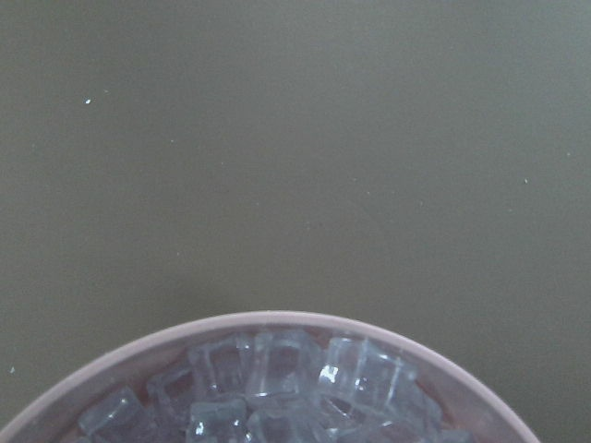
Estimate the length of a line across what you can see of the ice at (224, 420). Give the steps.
Real span ≈ 2.1 cm
Endpoints: (190, 420), (245, 420)
Span in pixels = 245 - 190 = 55 px
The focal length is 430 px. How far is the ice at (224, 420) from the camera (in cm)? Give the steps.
Depth = focal length * real span / span in pixels = 430 * 2.1 / 55 = 16.4 cm
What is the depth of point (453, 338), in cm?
22.3
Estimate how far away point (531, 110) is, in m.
0.247
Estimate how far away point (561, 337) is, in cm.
22.9
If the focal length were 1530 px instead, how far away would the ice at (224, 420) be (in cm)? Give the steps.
Depth = focal length * real span / span in pixels = 1530 * 2.1 / 55 = 58.4 cm
